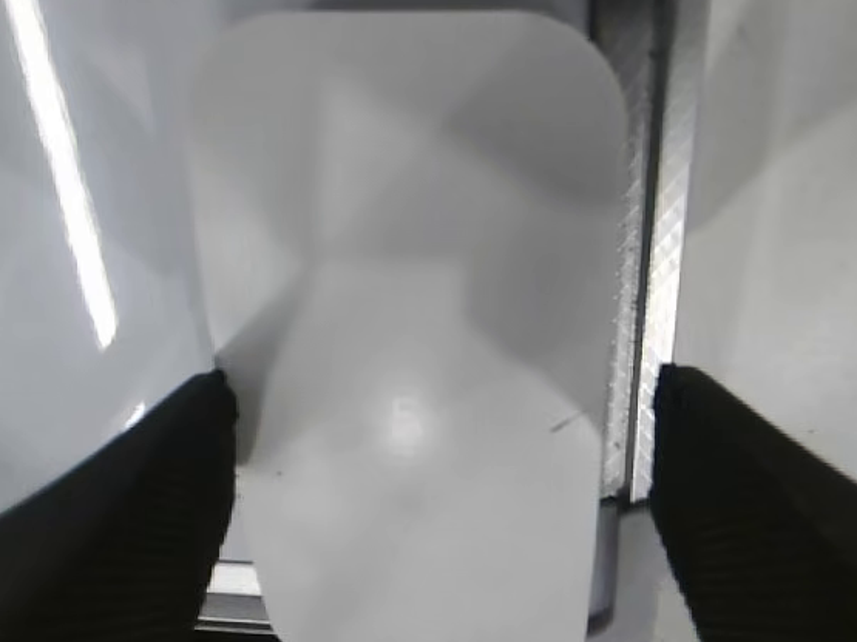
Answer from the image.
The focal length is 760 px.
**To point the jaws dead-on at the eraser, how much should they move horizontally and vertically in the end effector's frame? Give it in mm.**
4 millimetres left; 17 millimetres up

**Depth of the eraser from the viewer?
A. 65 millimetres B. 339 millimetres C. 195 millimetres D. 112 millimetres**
D

